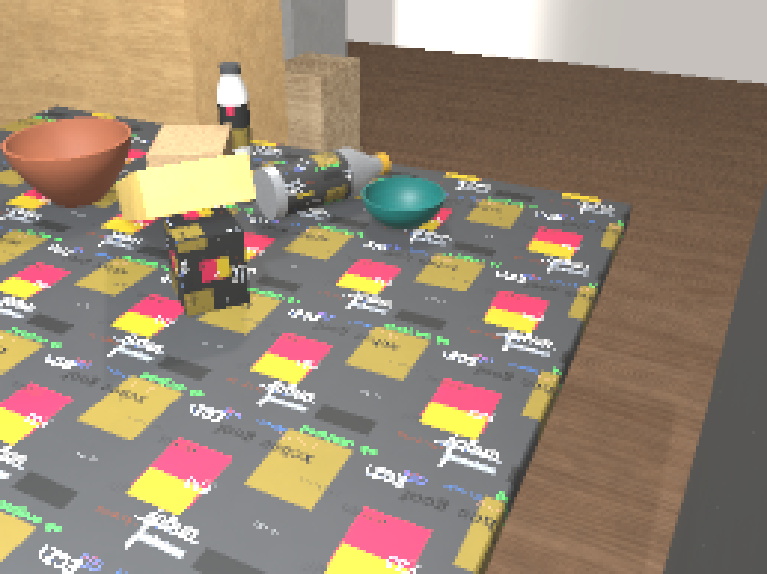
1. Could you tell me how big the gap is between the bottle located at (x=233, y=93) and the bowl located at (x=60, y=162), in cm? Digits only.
14.9
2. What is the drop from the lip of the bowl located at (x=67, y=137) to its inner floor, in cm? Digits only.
8.3
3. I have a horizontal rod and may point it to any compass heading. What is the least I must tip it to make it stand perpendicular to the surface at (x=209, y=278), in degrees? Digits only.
0
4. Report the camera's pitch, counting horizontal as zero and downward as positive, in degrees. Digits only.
31
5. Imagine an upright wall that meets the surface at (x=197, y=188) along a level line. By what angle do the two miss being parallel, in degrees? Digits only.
24
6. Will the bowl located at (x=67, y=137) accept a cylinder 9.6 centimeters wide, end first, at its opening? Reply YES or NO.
YES
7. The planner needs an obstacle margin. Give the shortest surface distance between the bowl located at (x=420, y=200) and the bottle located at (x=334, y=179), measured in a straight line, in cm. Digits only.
2.0
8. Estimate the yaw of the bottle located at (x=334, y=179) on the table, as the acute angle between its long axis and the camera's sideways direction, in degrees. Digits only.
35
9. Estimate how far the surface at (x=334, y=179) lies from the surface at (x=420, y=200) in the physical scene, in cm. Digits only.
11.4
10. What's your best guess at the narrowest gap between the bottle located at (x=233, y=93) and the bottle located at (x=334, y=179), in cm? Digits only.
17.9
